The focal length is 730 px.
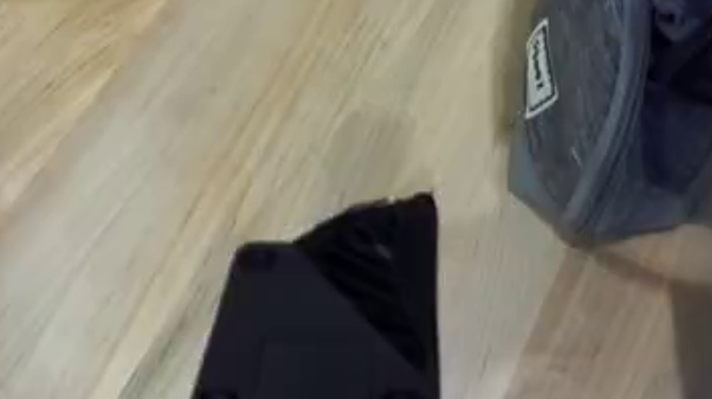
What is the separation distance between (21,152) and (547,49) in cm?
24.1

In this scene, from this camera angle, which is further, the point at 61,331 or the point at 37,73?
the point at 37,73

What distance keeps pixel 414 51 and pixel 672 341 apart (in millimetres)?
172

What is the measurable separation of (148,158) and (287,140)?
0.063 metres

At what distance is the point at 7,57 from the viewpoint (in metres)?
0.374

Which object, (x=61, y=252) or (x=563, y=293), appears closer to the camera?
(x=563, y=293)

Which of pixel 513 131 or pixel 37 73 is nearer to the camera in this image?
pixel 513 131

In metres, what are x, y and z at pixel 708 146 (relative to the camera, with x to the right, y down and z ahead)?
(0.140, -0.021, 0.277)

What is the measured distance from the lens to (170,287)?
12.58 inches

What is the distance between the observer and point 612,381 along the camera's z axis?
27.9 cm

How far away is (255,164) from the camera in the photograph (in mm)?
335

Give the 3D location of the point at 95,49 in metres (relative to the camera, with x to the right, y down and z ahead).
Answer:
(-0.125, -0.073, 0.369)

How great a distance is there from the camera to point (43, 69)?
1.210 ft

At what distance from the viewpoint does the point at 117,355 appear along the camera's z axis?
0.312 meters

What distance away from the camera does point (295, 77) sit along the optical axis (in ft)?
1.143

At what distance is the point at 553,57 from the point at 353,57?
4.10 inches

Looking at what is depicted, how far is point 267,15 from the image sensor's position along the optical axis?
364 mm

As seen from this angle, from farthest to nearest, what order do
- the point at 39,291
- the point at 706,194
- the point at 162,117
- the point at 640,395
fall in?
the point at 162,117 → the point at 39,291 → the point at 706,194 → the point at 640,395

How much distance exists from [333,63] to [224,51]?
54 mm

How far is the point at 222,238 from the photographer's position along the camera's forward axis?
32.4 centimetres

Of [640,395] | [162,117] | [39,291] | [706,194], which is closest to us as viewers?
[640,395]

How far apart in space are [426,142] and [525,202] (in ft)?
0.172

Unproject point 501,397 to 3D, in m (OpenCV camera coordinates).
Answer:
(0.056, 0.077, 0.284)
